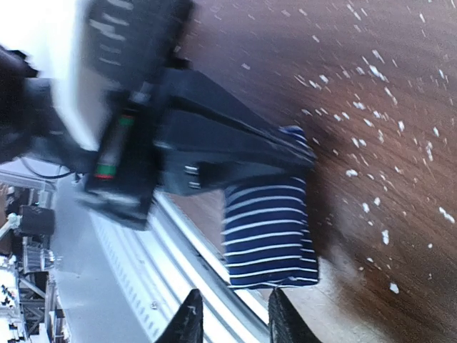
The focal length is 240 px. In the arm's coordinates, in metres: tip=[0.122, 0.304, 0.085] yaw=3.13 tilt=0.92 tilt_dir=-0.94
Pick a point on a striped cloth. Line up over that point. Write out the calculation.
Striped cloth: at (270, 254)
Going straight down, the gripper lands at: (279, 284)
Gap right in the picture ≈ -0.004 m
Gap up in the picture ≈ 0.018 m
Picture right, in the arm's axes = (cos(yaw), sin(yaw)) = (cos(3.13), sin(3.13)) = (-1.000, 0.012)
Picture up, in the arm's axes = (-sin(yaw), cos(yaw)) = (-0.012, -1.000)
Move = gap right × picture right + gap up × picture up = -0.004 × (-1.000, 0.012) + 0.018 × (-0.012, -1.000) = (0.004, -0.018) m
Target = tip + move = (0.122, 0.304) + (0.004, -0.018) = (0.126, 0.286) m
Length of the move = √(0.004² + (-0.018)²) = 0.018 m
Lined up before moving (within 0.02 m)? 0.018 < 0.02, so yes
